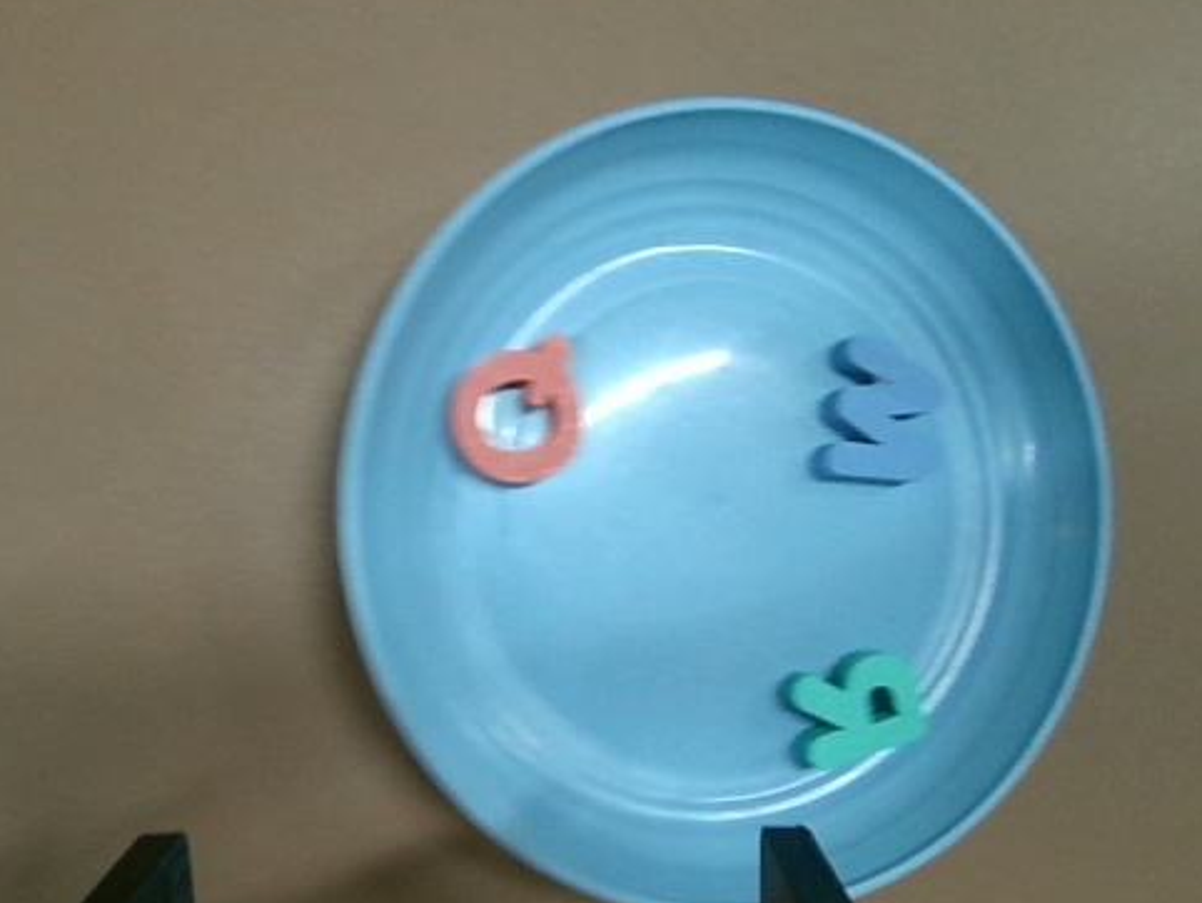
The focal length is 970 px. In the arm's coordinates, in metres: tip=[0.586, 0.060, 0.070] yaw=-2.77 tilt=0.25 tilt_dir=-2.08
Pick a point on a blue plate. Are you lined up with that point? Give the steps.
Blue plate: at (485, 714)
Going straight down, the gripper lands at: (446, 770)
Gap right in the image ~ 0.010 m
Gap up in the image ~ 0.010 m
Image right, in the arm's axes = (cos(yaw), sin(yaw)) = (cos(-2.77), sin(-2.77)) = (-0.932, -0.363)
Image up, in the arm's axes = (-sin(yaw), cos(yaw)) = (0.363, -0.932)
Move = gap right * image right + gap up * image up = 0.010 * (-0.932, -0.363) + 0.010 * (0.363, -0.932) = (-0.006, -0.013) m
New position = tip + move = (0.586, 0.060) + (-0.006, -0.013) = (0.580, 0.047) m
Length of the move = sqrt((-0.006)**2 + (-0.013)**2) = 0.014 m
Lined up (within 0.02 m)? 0.014 < 0.02, so yes
